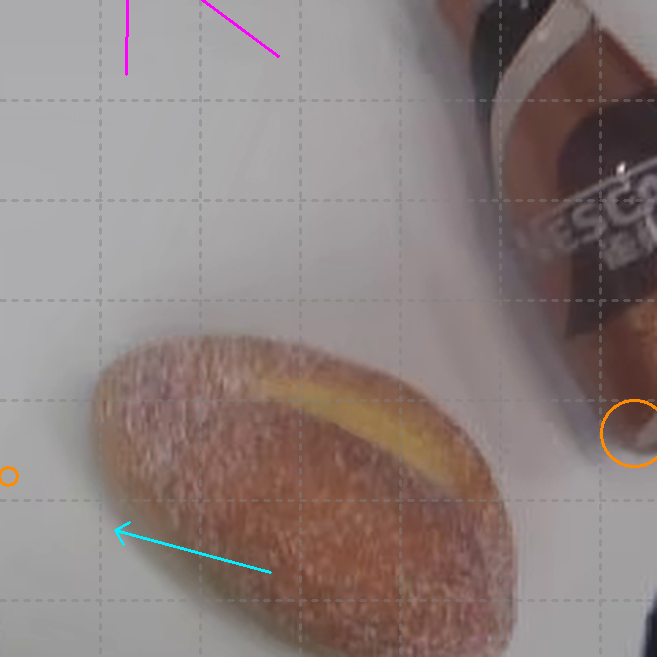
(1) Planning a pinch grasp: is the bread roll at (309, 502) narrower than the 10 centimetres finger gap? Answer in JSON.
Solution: {"result": true}
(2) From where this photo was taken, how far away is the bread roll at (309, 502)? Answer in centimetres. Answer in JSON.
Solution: {"result_cm": 28.1}
